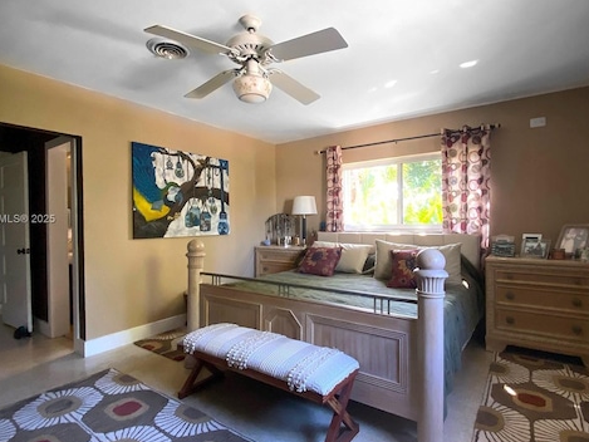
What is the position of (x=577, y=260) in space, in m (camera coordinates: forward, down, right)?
(2.78, 0.34, 2.45)

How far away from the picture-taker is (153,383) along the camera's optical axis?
2.49 metres

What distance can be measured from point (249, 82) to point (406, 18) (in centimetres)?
106

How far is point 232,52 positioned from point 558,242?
339cm

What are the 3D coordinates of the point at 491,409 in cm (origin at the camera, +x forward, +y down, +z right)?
(210, 123, 129)

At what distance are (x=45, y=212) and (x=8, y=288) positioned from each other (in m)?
1.20

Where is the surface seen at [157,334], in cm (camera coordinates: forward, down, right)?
(359, 126, -152)

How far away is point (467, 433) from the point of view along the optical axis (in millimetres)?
1870

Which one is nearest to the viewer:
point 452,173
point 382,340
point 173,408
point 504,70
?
point 382,340

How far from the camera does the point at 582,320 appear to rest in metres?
2.66

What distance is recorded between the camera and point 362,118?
401cm

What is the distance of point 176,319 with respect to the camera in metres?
3.85

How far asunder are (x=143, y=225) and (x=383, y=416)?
2884mm

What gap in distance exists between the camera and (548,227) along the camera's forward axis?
10.5 ft

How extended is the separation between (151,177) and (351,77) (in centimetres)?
233

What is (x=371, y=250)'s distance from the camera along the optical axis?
375 cm

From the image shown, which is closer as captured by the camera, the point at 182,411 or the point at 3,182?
the point at 182,411

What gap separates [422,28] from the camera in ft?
6.90

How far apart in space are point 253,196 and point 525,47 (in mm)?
3570

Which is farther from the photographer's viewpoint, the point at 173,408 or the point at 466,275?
the point at 466,275

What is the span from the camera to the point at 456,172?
3.55m

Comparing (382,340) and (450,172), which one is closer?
(382,340)

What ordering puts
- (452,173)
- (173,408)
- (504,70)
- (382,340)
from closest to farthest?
(382,340)
(173,408)
(504,70)
(452,173)
